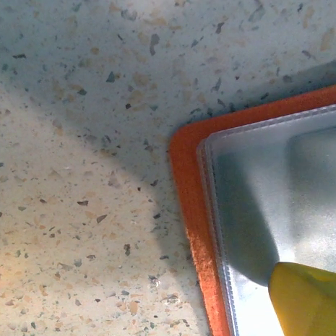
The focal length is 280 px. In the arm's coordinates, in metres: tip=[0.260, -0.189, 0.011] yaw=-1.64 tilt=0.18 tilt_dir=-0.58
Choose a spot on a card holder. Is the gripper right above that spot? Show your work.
Card holder: at (188, 217)
Spot straight below the gripper: (129, 271)
Offset right in the image ≈ 0.019 m
Offset up in the image ≈ 0.021 m
Image right, in the arm's axes = (cos(yaw), sin(yaw)) = (cos(-1.64), sin(-1.64)) = (-0.069, -0.998)
Image up, in the arm's axes = (-sin(yaw), cos(yaw)) = (0.998, -0.069)
Move = offset right × image right + offset up × image up = 0.019 × (-0.069, -0.998) + 0.021 × (0.998, -0.069) = (0.020, -0.020) m
New position = tip + move = (0.260, -0.189) + (0.020, -0.020) = (0.280, -0.209) m
Length of the move = √(0.020² + (-0.020)²) = 0.028 m
Lined up (within 0.02 m)? 0.028 ≥ 0.02, so no
